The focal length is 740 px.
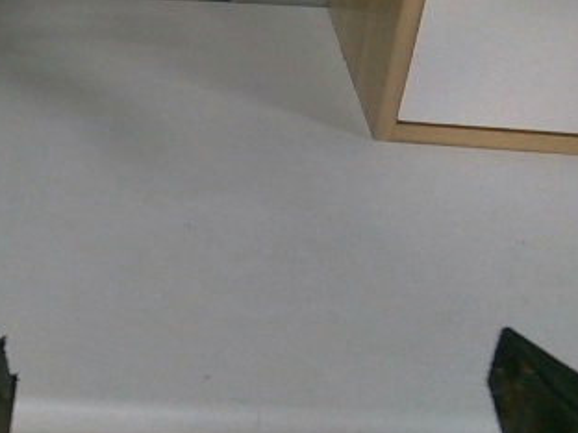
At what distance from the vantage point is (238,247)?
1.203ft

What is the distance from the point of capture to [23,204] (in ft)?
1.230

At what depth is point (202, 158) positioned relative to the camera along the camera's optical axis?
1.438 ft

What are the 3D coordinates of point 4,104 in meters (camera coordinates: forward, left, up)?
(0.469, 0.189, 0.075)

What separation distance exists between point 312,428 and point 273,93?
295mm

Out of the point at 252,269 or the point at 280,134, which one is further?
the point at 280,134

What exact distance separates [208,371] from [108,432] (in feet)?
0.153

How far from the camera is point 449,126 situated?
0.472 metres

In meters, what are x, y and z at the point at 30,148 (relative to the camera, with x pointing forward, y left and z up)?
(0.424, 0.154, 0.041)

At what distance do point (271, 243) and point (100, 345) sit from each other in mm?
109

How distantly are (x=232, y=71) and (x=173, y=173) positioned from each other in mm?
157

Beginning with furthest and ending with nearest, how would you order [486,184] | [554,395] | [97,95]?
1. [97,95]
2. [486,184]
3. [554,395]

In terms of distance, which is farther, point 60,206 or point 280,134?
point 280,134

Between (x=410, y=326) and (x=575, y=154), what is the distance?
8.39 inches

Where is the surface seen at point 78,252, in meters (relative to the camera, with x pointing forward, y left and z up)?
(0.346, 0.101, -0.017)

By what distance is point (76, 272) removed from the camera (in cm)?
33.4

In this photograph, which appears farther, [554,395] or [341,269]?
[341,269]

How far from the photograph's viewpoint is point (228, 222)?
1.256 ft

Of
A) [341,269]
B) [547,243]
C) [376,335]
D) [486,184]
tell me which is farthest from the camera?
[486,184]

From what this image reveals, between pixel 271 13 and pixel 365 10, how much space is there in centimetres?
16.7

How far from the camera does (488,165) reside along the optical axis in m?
0.463

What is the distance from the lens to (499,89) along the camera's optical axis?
457 mm

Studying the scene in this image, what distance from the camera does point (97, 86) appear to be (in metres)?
0.506
